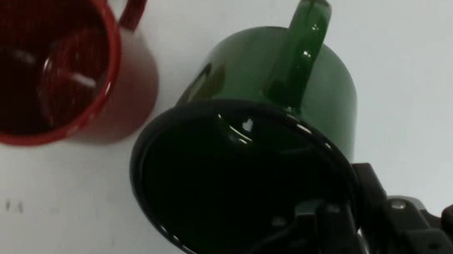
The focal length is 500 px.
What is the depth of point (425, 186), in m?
0.324
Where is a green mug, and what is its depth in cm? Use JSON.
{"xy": [253, 143], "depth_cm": 24.1}
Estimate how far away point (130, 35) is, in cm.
30.3
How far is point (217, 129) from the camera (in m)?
0.237
